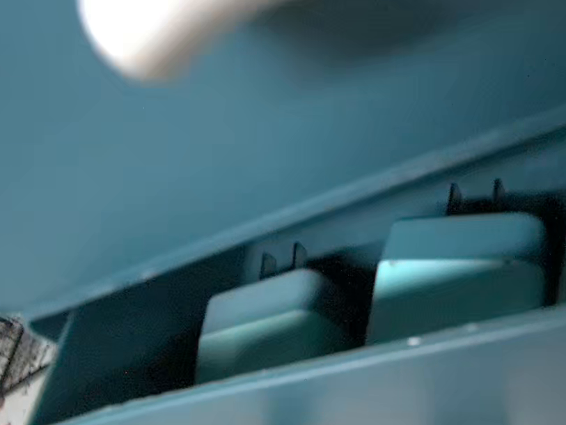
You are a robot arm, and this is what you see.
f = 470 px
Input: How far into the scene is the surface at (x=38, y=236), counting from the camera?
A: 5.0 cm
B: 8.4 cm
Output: B
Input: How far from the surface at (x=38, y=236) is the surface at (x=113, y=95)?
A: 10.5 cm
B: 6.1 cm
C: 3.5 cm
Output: C
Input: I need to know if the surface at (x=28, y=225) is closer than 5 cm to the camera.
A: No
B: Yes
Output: A
